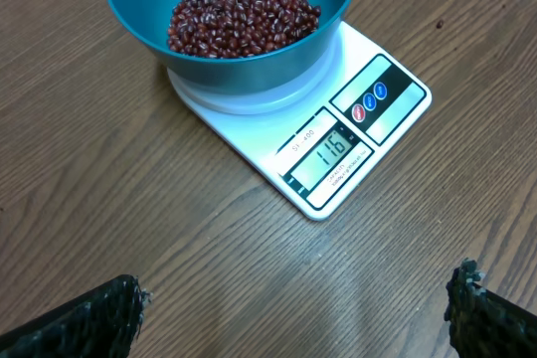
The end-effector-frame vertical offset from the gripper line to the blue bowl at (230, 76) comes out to four centimetres up.
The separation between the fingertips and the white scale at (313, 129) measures eighteen centimetres.
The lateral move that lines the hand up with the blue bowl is four centimetres to the left.
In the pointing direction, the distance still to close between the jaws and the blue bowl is fourteen centimetres.
